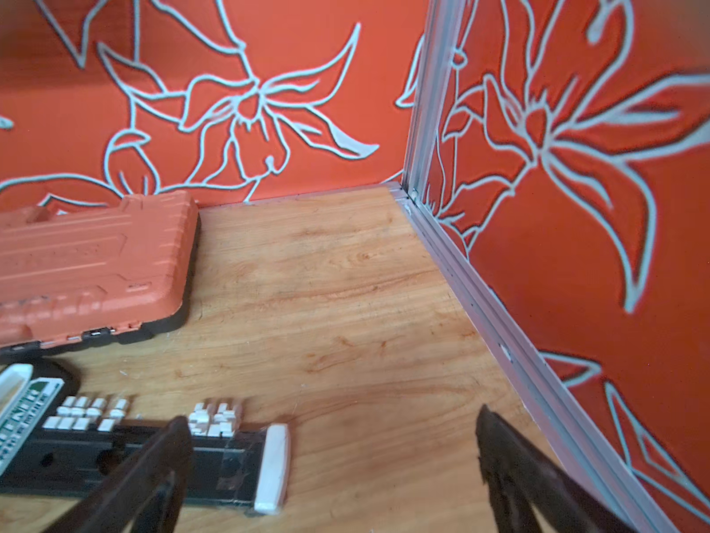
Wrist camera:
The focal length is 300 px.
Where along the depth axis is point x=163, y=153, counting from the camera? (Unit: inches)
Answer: 17.9 in, roughly.
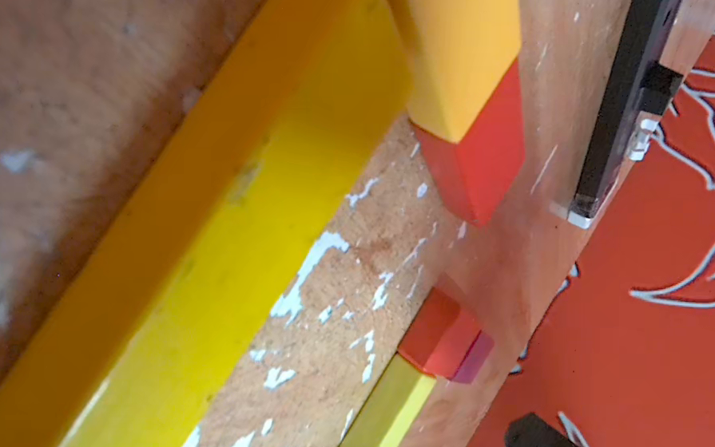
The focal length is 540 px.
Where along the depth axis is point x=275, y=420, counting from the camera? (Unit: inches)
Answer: 6.2 in, roughly.
